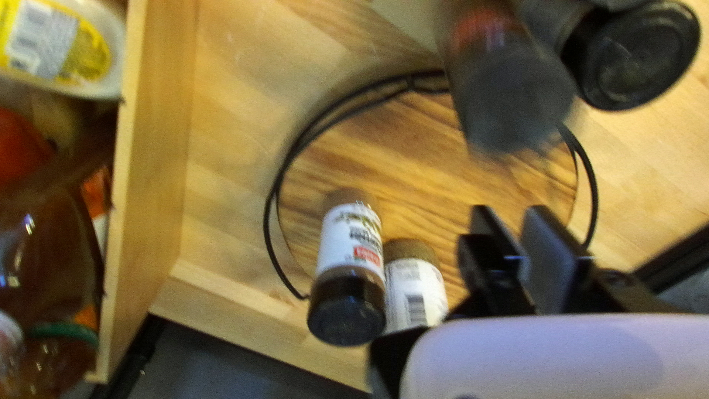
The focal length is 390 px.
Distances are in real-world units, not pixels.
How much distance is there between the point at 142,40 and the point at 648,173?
356 mm

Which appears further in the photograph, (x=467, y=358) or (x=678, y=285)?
(x=678, y=285)

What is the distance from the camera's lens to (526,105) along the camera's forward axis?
0.152 metres

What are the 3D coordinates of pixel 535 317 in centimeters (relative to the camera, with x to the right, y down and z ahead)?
(3.8, 2.3, 8.1)

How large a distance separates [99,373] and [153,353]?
318mm

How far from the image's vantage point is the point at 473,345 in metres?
0.075

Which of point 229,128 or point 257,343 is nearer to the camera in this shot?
point 229,128

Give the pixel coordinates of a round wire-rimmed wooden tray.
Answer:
(458, 170)

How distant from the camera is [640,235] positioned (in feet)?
1.117

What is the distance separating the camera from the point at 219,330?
0.441 metres

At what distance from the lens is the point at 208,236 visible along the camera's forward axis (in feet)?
1.163

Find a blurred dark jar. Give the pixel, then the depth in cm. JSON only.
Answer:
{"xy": [510, 96], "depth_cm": 15.2}

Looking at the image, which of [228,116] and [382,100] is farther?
[228,116]

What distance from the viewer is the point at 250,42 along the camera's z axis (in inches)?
9.91

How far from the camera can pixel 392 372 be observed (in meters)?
0.094

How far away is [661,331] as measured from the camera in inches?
3.03

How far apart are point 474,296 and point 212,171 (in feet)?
0.831

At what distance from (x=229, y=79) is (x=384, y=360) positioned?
230 millimetres

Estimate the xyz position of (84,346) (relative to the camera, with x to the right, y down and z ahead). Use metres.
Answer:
(-0.167, 0.086, 0.241)
